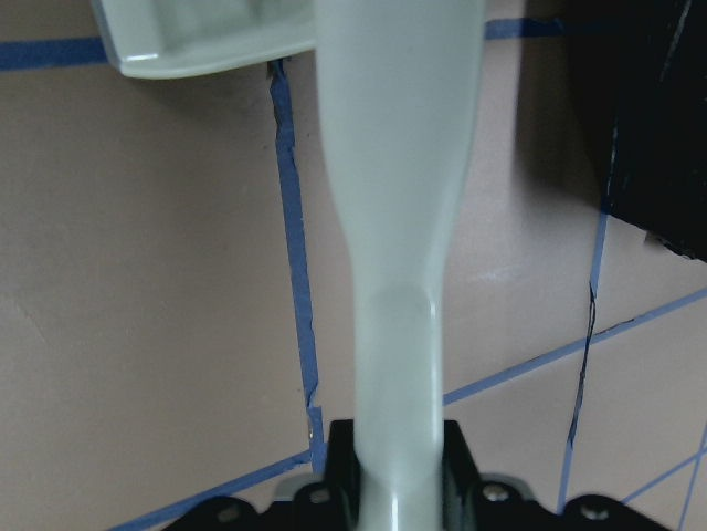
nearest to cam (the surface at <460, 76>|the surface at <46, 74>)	the surface at <460, 76>
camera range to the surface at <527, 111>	316 mm
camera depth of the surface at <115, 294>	240 mm
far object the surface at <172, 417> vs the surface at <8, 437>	the surface at <172, 417>
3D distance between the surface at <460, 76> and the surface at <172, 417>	229 mm
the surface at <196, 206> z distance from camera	243 mm
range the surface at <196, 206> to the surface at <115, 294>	56 mm
